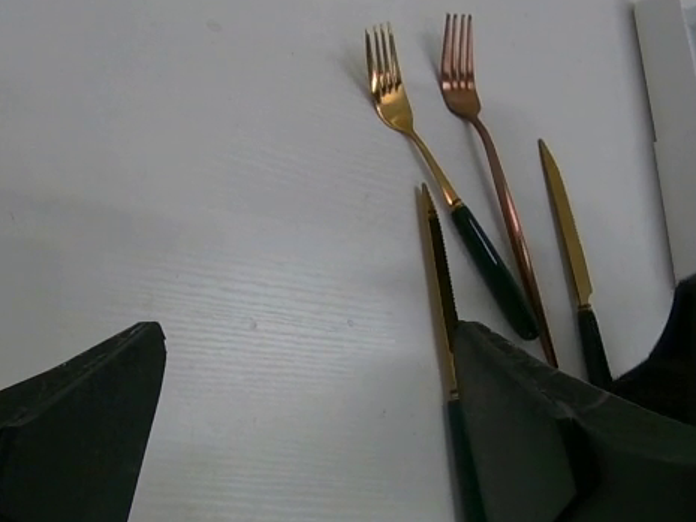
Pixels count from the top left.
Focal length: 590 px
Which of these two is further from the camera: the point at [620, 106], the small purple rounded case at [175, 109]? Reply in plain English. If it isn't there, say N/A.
N/A
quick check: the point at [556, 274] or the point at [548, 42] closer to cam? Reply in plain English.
The point at [556, 274] is closer to the camera.
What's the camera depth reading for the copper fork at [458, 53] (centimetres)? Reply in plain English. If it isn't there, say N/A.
I'd estimate 36.2 cm.
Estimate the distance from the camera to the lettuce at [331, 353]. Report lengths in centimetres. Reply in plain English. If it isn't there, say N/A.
N/A
